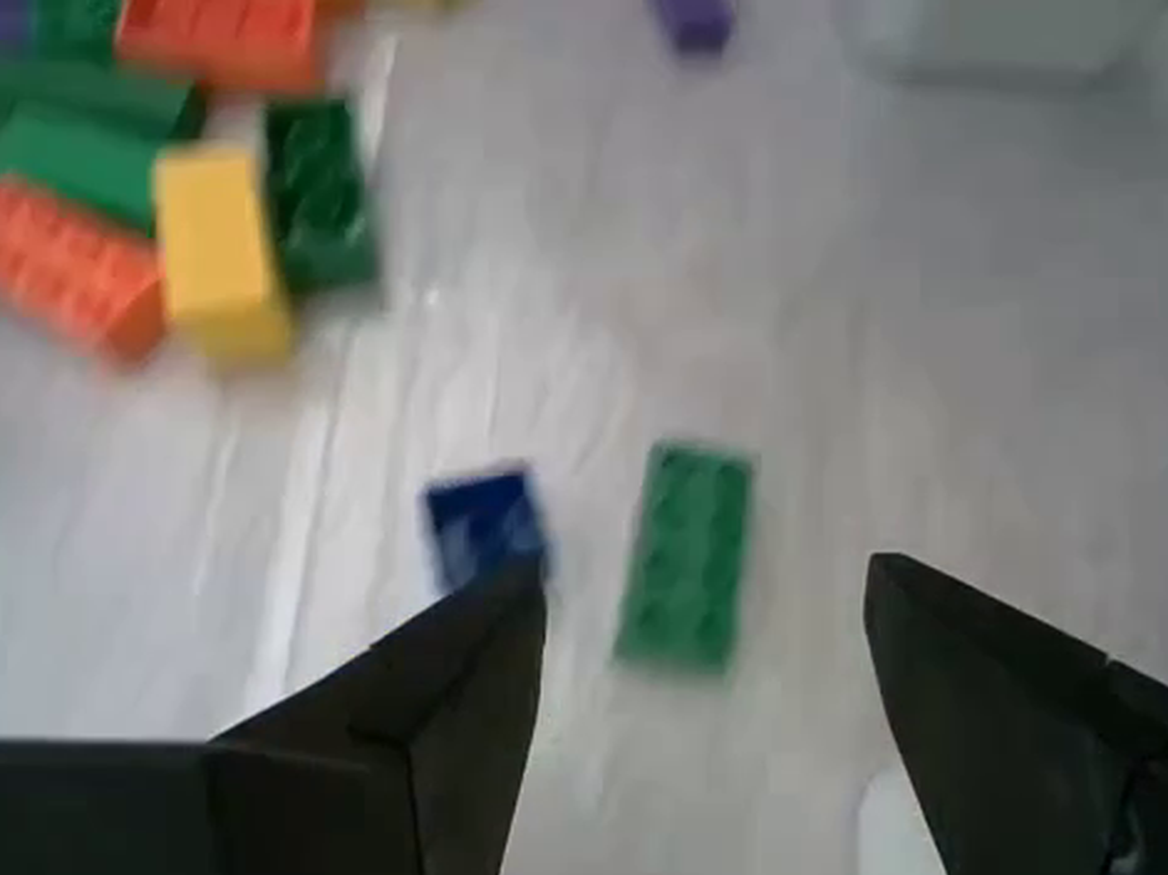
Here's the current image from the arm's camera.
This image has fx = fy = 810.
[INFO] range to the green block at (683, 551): 9 in
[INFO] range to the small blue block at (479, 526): 9 in
